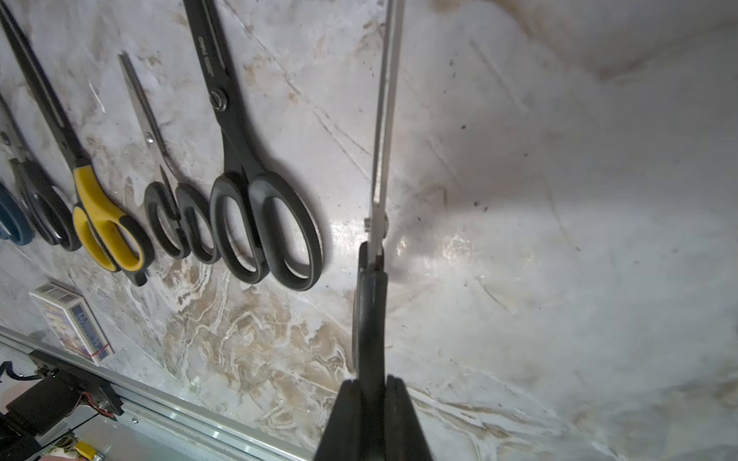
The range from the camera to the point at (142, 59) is 15.3 centimetres.
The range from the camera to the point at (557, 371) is 14.2 centimetres.
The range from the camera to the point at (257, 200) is 15.4 centimetres.
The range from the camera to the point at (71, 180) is 23.0 centimetres.
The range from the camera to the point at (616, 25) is 8.3 centimetres.
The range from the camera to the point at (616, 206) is 10.3 centimetres.
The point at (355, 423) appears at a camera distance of 7.4 centimetres.
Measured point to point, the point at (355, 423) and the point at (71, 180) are 29.0 centimetres apart.
